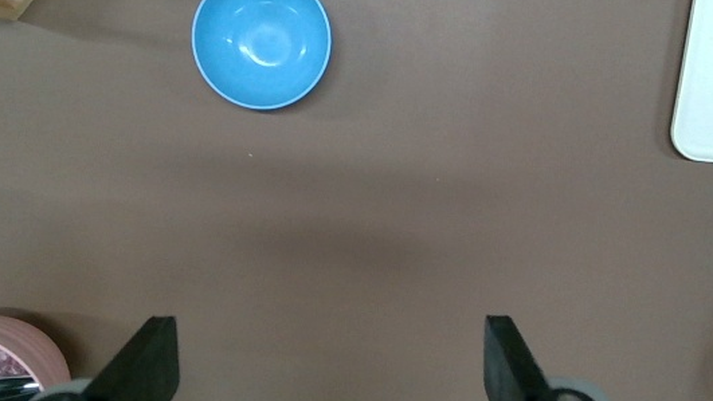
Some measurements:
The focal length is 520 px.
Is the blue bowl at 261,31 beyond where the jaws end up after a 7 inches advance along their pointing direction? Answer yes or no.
Yes.

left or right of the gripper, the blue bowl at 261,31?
Left.

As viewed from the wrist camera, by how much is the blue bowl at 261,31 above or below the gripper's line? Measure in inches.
5.2 inches up.

